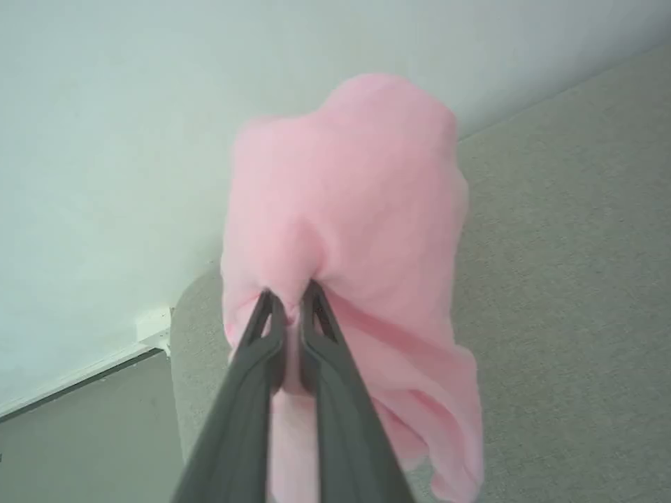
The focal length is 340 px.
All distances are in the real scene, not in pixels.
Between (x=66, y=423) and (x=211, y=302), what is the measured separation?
2.553 feet

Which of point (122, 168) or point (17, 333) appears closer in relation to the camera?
point (122, 168)

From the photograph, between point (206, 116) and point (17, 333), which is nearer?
point (206, 116)

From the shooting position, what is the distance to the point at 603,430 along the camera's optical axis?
0.26 meters

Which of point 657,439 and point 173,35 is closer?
point 657,439

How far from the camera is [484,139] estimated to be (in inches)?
17.13

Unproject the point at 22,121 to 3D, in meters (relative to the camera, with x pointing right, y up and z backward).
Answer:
(-0.294, 0.124, -0.292)

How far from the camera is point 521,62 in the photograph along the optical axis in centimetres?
48.7

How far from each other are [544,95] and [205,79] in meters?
0.50

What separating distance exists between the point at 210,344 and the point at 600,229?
1.369 ft

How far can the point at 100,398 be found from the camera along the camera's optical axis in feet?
2.68

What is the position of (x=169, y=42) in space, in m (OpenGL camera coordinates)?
(-0.150, 0.190, -0.300)

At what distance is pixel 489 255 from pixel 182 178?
14.52 inches

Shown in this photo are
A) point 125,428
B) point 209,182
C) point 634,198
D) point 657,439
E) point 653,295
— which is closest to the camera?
point 657,439

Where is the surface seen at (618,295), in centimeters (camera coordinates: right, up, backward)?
(23.9, -3.7, -30.1)

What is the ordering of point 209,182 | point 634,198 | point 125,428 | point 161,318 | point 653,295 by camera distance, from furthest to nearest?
point 125,428, point 161,318, point 209,182, point 634,198, point 653,295

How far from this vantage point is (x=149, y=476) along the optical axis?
27.75 inches

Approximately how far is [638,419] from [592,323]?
77 millimetres

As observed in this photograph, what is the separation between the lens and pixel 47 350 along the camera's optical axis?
0.61 m

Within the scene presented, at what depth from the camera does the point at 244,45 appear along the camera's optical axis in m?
0.33

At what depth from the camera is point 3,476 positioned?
766 millimetres

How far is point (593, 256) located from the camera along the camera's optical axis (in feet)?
1.06

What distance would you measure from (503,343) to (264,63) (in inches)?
13.96
